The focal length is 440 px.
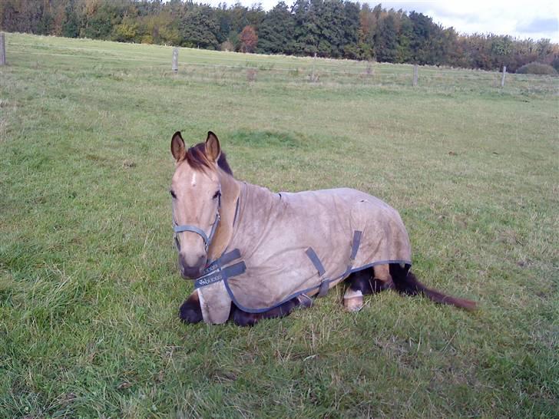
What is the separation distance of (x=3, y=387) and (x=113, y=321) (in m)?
0.79

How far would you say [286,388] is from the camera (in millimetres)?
2555

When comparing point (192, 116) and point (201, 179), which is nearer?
point (201, 179)

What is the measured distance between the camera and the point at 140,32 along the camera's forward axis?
58.3 meters

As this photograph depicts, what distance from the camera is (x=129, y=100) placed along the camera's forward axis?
12.6m

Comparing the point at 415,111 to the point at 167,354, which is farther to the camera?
the point at 415,111

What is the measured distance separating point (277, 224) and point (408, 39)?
7345cm

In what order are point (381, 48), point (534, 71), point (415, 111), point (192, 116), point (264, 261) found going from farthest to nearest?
point (381, 48), point (534, 71), point (415, 111), point (192, 116), point (264, 261)

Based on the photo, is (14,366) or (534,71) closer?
(14,366)

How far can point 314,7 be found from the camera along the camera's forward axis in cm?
6669

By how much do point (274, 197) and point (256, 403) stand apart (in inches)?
63.7

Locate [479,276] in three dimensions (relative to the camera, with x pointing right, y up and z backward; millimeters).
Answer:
(1996, -671, -4344)

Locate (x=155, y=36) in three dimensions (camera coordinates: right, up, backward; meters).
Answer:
(-17.01, 23.75, -59.69)

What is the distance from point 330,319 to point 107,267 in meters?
1.98

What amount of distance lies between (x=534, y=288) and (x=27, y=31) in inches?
2667

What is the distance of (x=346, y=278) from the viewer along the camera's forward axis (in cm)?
403

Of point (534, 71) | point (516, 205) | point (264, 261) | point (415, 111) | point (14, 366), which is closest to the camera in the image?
point (14, 366)

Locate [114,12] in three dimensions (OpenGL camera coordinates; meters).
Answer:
(-21.96, 26.13, -57.75)

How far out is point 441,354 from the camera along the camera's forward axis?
3.01 m

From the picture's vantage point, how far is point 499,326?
3455 millimetres

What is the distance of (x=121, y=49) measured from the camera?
35.7 metres

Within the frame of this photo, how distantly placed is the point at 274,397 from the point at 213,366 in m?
0.46

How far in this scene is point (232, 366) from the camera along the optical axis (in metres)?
2.75
